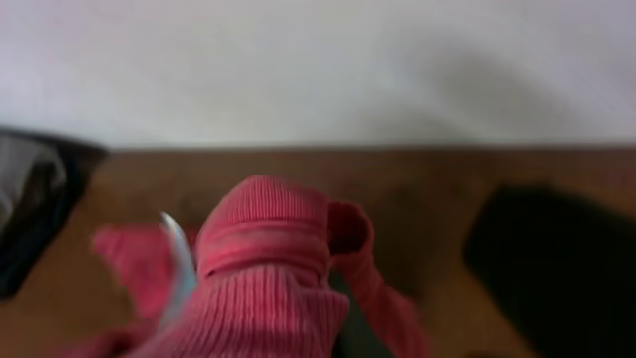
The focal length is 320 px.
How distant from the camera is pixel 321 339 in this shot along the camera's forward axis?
2.53 inches

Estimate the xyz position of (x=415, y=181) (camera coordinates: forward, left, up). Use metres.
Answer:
(0.459, -0.143, -0.005)

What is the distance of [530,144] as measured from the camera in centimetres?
45.4

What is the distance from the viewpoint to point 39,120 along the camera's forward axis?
0.531 meters

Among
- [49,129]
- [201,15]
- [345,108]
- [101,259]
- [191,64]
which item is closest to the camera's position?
[201,15]

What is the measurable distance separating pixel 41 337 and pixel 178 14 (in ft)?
1.558

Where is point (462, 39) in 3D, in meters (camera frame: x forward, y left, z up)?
(0.321, -0.148, 0.139)

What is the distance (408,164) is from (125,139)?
47.4cm

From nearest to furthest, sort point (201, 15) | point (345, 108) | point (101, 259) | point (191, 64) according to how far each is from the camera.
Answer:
point (201, 15) < point (191, 64) < point (345, 108) < point (101, 259)

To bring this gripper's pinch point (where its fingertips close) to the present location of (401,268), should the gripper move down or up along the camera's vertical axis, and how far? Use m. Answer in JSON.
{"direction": "down", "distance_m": 0.079}

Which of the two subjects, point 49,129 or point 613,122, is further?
point 49,129

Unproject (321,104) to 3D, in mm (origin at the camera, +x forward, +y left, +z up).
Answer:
(425, -8, 96)

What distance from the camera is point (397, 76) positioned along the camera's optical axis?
0.369 m

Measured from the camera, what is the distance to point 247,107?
44.5cm

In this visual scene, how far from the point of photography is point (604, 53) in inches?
12.56

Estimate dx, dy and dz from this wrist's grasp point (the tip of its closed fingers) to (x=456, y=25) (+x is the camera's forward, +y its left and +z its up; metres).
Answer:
(0.214, -0.137, 0.182)

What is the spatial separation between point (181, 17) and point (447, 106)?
12.72 inches

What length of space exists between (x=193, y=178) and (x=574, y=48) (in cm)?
52.5

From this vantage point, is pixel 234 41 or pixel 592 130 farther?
pixel 592 130

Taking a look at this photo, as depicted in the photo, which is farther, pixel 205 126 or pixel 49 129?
pixel 49 129

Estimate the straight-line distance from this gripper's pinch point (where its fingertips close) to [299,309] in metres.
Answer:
0.028

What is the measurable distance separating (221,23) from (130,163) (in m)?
0.363

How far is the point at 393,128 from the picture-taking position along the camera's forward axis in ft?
1.479

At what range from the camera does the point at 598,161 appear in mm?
425

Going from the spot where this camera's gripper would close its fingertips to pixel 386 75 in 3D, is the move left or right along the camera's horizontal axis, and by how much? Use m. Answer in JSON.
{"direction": "right", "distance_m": 0.082}

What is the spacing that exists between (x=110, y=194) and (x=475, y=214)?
0.576 metres

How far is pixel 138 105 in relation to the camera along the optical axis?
46.7 cm
